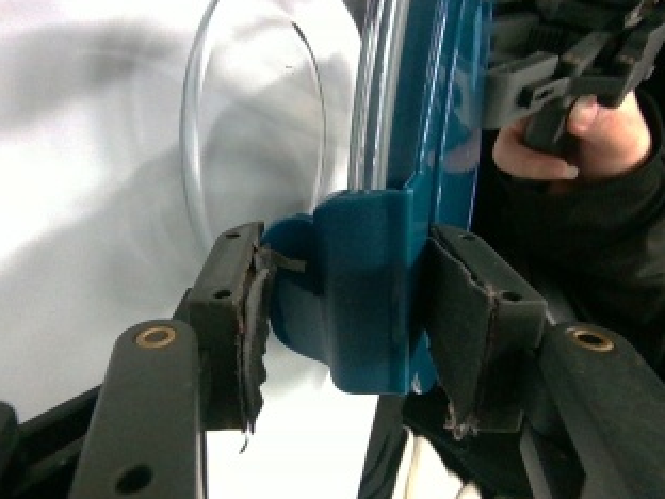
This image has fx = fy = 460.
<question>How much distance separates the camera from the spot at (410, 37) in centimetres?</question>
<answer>roughly 9.8 cm</answer>
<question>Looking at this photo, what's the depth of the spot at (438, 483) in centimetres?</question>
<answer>roughly 28.4 cm</answer>
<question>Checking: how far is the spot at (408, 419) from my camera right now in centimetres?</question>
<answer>roughly 31.9 cm</answer>
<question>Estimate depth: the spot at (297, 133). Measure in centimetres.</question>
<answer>roughly 23.9 cm</answer>
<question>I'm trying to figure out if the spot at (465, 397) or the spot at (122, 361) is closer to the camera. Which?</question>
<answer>the spot at (122, 361)</answer>
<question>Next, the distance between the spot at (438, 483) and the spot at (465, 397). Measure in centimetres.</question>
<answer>roughly 23.6 cm</answer>
